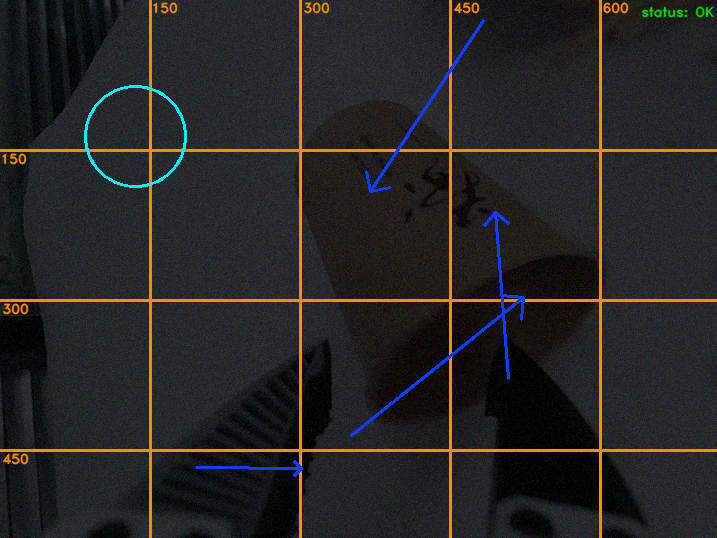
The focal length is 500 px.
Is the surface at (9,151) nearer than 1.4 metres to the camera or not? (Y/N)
Y.
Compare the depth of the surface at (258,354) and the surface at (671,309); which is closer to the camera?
surface at (671,309)
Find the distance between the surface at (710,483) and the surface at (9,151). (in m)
0.709
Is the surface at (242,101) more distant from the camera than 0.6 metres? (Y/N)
N.
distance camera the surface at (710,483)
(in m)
0.140
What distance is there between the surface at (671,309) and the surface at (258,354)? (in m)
0.194
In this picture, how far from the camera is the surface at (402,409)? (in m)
0.140
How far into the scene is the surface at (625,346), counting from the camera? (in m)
0.157
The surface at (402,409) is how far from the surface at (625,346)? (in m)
0.074
